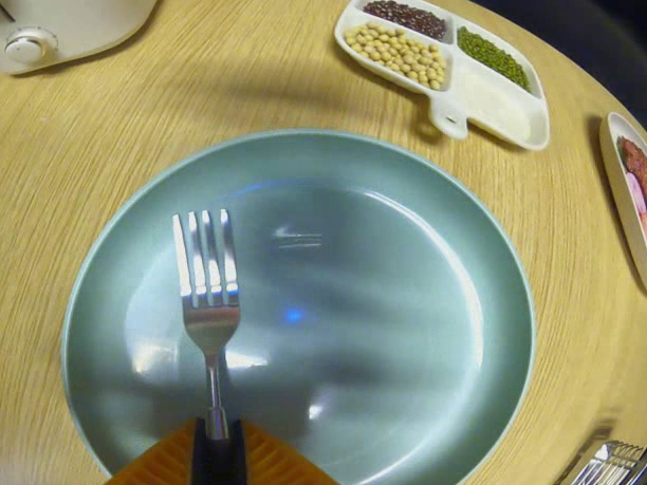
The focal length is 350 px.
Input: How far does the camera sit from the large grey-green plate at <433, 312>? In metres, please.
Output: 0.159
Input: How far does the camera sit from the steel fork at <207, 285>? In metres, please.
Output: 0.129
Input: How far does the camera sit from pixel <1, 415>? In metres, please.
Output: 0.103
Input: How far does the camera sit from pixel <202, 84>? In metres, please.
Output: 0.181
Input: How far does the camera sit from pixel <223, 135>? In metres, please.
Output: 0.172
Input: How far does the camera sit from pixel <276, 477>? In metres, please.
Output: 0.083
